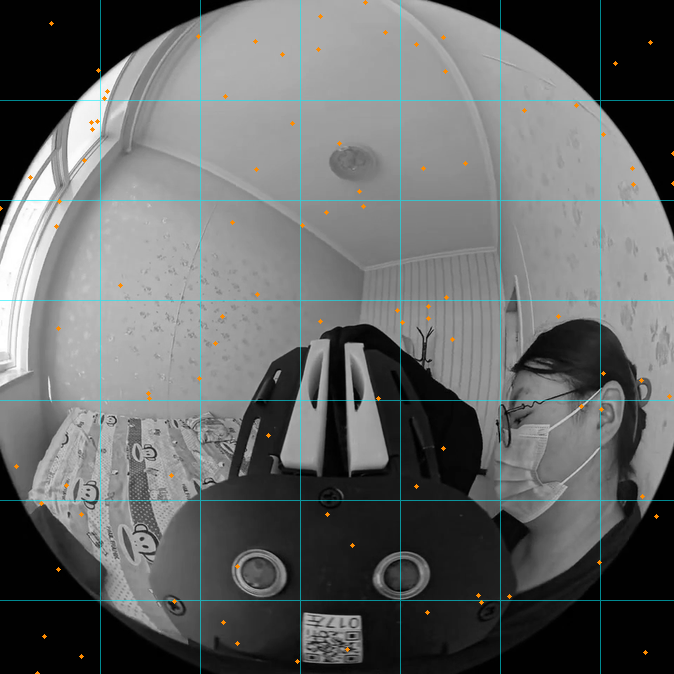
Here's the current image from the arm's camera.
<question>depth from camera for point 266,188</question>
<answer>approximately 1.85 meters</answer>
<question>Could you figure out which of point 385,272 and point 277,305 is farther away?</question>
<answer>point 385,272</answer>
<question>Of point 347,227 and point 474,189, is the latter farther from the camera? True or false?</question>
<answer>false</answer>
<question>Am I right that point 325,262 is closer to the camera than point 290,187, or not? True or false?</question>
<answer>false</answer>
